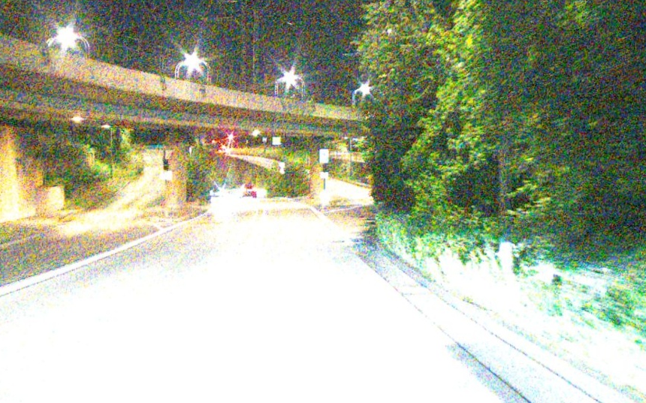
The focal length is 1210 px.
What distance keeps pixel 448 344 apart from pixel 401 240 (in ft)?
57.1

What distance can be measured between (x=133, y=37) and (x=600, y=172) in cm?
4629

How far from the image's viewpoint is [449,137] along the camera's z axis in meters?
23.3

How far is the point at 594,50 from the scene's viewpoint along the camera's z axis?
10748 millimetres

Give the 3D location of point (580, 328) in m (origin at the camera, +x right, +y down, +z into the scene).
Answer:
(2.39, 1.12, 11.31)

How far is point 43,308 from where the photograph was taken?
17.0m

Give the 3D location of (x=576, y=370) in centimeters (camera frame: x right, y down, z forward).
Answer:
(223, 141, 1065)

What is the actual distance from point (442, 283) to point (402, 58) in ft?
31.5

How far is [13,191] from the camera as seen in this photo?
60138mm

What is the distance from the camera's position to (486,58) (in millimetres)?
13017

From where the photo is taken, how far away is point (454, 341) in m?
13.6

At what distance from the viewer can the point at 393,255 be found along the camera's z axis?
30.0 m

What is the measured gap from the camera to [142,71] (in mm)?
58259

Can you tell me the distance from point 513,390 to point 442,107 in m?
13.1

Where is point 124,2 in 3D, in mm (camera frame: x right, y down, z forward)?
(-11188, -10689, 68212)

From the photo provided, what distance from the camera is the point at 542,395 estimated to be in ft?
32.0
